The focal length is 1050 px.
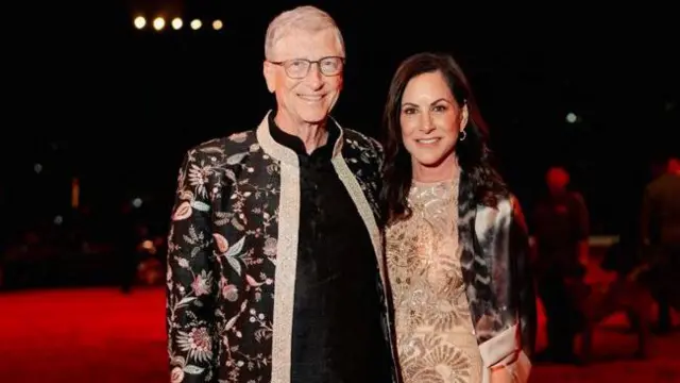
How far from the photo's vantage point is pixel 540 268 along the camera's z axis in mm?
8664

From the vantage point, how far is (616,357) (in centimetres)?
874

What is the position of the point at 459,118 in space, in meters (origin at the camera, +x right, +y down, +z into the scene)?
(0.36, -0.22, 3.18)

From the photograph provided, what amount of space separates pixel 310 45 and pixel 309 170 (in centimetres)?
34

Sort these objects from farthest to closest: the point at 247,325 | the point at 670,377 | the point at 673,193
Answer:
the point at 673,193
the point at 670,377
the point at 247,325

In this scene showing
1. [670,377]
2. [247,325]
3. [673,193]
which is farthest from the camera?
[673,193]

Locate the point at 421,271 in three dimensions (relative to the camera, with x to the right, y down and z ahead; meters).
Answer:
(0.24, 0.24, 3.13)

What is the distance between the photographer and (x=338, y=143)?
3.01 m

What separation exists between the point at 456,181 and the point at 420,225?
0.56ft

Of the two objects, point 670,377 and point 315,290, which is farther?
point 670,377

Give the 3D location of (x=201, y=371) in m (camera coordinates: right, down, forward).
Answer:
(-0.36, 0.47, 2.73)

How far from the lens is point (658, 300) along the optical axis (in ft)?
32.5

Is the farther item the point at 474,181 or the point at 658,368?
the point at 658,368

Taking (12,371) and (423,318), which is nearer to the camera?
(423,318)

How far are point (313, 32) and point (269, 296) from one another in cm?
73

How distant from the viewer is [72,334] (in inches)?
408

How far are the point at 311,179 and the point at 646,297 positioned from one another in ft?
21.6

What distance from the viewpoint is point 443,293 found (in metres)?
3.09

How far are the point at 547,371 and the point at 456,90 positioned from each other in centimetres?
539

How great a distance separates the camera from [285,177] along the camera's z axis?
2.87 meters

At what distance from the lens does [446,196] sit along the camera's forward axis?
316 centimetres

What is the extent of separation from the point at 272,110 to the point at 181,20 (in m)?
12.9

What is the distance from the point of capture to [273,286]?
9.11ft
